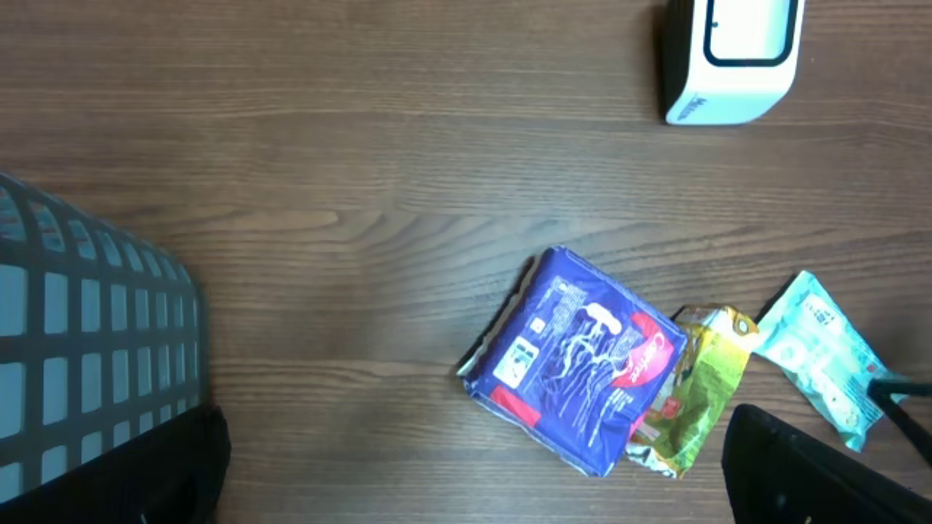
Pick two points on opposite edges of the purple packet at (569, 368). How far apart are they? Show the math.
Real size ≈ 12.7 cm
Edge pixels: (527, 433), (624, 288)
Apparent size = √((624 - 527)² + (433 - 288)²) = 174 px
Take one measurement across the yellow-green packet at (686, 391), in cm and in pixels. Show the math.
Real size ≈ 13.6 cm
Edge pixels: (648, 468), (729, 307)
Apparent size = √((729 - 648)² + (468 - 307)²) = 180 px
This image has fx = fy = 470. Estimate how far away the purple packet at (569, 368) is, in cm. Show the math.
Distance from the camera = focal length × real size / apparent size = 470 × 12.7 / 174 = 34.3 cm
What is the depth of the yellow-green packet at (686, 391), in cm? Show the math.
Distance from the camera = focal length × real size / apparent size = 470 × 13.6 / 180 = 35.5 cm
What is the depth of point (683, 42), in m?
0.38
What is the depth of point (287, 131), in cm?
40.7
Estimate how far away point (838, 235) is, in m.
0.43
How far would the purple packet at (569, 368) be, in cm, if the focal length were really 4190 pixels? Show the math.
Distance from the camera = focal length × real size / apparent size = 4190 × 12.7 / 174 = 305.8 cm
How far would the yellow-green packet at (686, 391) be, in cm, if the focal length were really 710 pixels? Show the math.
Distance from the camera = focal length × real size / apparent size = 710 × 13.6 / 180 = 53.6 cm
